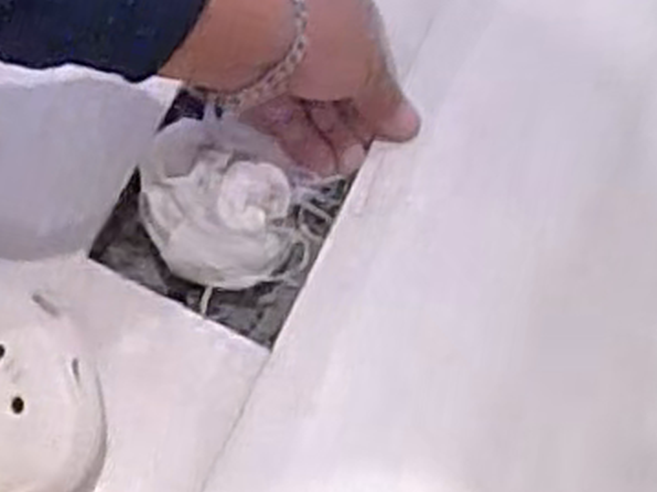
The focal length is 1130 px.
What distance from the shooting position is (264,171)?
1.770ft

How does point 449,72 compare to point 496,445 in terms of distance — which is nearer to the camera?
point 496,445

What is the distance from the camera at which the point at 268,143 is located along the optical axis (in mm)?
548

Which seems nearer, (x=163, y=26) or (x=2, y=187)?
(x=163, y=26)

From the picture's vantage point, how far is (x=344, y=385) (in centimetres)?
53.1

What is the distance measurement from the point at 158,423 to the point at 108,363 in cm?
3.6

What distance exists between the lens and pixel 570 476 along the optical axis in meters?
0.53

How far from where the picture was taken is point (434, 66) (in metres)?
0.58

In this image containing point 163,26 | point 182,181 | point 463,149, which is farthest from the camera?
point 463,149

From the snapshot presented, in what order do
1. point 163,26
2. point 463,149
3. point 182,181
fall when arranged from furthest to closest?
1. point 463,149
2. point 182,181
3. point 163,26

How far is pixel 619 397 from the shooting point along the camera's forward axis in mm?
537

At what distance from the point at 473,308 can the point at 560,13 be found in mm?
170

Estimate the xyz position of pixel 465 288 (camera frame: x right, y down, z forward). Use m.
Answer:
(0.066, 0.020, 0.554)

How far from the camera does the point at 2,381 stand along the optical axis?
47.3cm

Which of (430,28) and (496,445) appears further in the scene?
(430,28)

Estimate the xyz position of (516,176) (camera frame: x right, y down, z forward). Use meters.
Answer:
(0.094, -0.035, 0.576)

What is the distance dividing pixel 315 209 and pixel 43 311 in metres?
0.14

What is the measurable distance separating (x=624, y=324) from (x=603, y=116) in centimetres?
11.0

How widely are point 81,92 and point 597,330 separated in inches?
11.01

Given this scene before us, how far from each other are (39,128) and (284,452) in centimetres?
20.4

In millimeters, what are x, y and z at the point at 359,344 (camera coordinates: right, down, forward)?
(14, 46, 538)

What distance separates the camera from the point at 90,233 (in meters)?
0.55

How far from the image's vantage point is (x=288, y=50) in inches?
18.25
